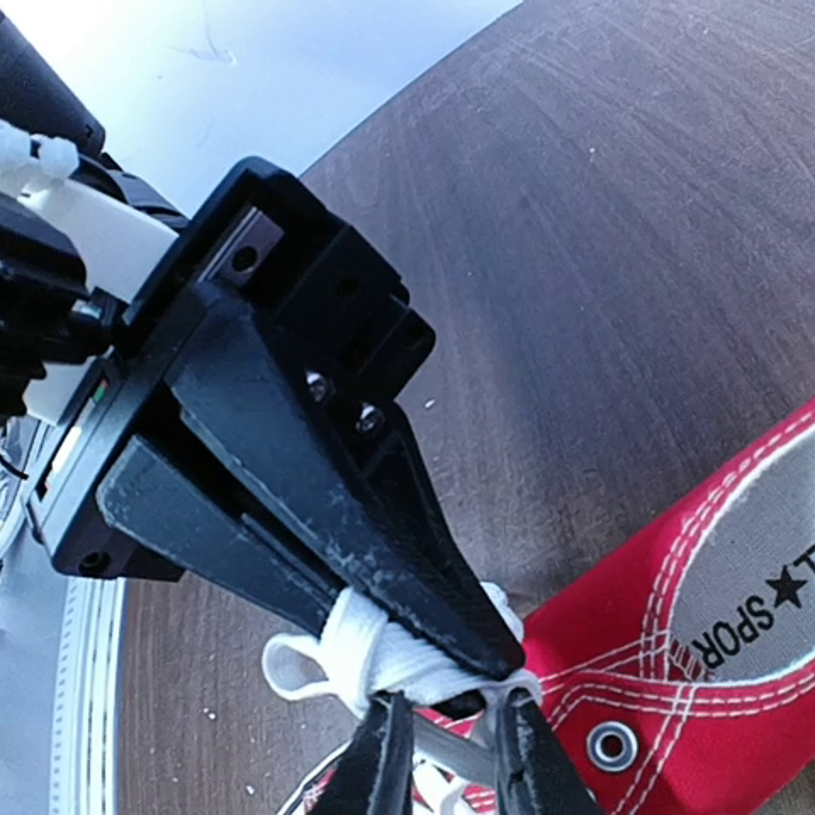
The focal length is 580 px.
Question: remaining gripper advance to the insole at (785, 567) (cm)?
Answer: 3.1 centimeters or so.

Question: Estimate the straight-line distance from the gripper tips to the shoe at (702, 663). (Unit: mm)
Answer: About 70 millimeters.

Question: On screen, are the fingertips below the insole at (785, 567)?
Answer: Yes.

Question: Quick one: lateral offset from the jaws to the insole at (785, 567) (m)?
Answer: Around 0.081 meters right.

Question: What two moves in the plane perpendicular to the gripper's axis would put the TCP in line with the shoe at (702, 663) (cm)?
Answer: Move 6.2 centimeters right and 2.1 centimeters down.

